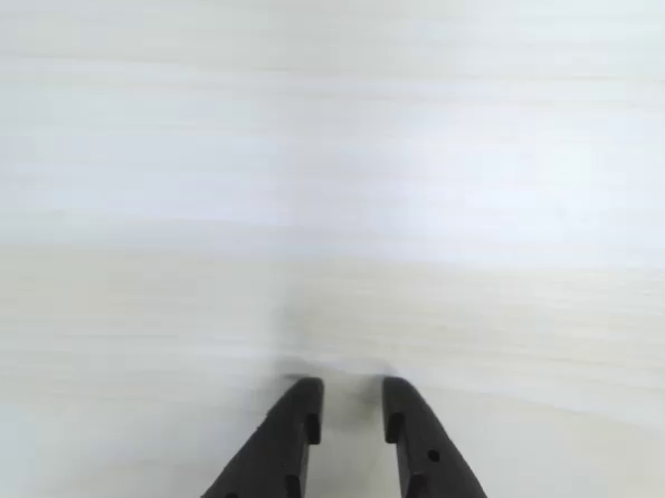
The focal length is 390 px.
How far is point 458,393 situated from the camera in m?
0.121

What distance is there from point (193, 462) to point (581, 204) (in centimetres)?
14.5

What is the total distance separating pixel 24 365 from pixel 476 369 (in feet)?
0.472

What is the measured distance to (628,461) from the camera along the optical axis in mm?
122

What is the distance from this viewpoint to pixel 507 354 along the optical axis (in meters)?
0.121

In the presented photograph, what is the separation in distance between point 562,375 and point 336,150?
9.8 cm

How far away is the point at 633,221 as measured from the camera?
123 mm

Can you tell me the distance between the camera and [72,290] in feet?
0.389

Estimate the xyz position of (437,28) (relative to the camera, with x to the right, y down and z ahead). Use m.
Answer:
(0.032, -0.067, 0.124)

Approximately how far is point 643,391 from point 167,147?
0.541ft

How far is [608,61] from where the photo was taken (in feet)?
0.409

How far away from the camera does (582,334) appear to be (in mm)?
122

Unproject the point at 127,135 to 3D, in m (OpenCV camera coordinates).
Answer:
(-0.064, -0.036, 0.120)

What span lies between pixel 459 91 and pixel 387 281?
0.203ft

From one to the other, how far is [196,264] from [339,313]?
0.048 metres

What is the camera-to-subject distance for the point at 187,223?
0.119 metres

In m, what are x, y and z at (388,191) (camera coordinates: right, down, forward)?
(0.017, -0.018, 0.122)

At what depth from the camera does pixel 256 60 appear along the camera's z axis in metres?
0.122
